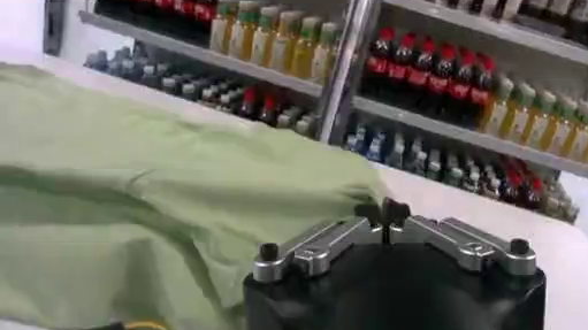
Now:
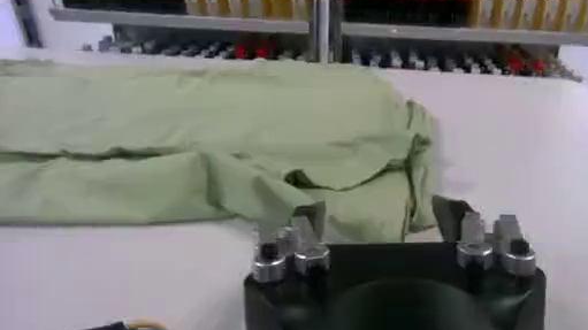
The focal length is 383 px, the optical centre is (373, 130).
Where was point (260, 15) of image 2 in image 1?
[278, 67]
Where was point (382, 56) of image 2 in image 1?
[386, 137]
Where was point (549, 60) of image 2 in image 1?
[549, 181]
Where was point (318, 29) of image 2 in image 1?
[330, 95]
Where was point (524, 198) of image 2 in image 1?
out of view
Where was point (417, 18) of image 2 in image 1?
[428, 110]
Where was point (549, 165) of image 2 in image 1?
out of view
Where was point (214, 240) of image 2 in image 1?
out of view
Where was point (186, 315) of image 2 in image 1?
out of view
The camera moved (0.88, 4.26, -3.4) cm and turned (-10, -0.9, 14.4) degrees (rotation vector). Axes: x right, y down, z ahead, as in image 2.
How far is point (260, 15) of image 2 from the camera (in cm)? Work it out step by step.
In image 1: (278, 67)
Lens distortion: small
Without the rotation = (278, 67) rotated by (10, 0.9, -14.4) degrees = (259, 23)
Parallax in y = 23 - 15 = 8 px, too small to triangulate
Estimated depth ≈ 128.0 cm
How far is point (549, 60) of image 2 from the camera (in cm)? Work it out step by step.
In image 1: (549, 181)
Lens distortion: small
Without the rotation = (549, 181) rotated by (10, 0.9, -14.4) degrees = (556, 68)
Parallax in y = 68 - 60 = 8 px, too small to triangulate
Estimated depth ≈ 148.7 cm
